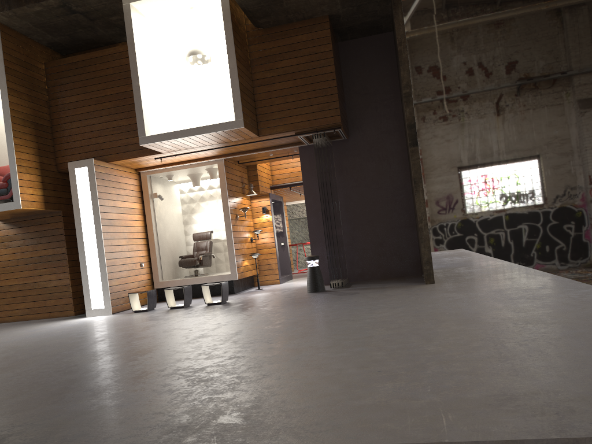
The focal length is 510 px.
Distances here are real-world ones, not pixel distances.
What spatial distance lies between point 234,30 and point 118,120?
3.13 metres

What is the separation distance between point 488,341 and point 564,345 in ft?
1.79

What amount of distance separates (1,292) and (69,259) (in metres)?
1.80

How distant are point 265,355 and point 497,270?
653 cm

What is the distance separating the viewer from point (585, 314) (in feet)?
14.8

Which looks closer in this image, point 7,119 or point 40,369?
point 40,369

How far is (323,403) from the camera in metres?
2.91

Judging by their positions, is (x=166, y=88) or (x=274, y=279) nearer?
(x=166, y=88)

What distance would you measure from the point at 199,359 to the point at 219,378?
0.84 meters

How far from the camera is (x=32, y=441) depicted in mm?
2853

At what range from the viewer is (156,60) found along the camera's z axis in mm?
10093

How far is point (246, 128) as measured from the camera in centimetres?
903

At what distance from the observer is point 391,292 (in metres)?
8.03

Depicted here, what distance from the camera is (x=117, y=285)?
10.3 metres

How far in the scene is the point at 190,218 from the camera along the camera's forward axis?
523 inches

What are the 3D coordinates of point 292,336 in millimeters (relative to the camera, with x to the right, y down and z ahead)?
(-32, 901, 5208)

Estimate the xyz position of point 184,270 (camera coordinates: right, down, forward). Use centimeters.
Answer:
(-285, 59, 1303)

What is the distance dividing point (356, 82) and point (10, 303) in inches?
346

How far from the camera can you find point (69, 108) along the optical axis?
419 inches

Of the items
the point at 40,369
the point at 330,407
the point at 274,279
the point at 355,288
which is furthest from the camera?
the point at 274,279

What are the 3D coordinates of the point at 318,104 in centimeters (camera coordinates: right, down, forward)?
(41, -266, 954)

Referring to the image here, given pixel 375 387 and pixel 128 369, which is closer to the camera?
pixel 375 387

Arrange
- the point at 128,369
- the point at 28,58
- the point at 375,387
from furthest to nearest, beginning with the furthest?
1. the point at 28,58
2. the point at 128,369
3. the point at 375,387
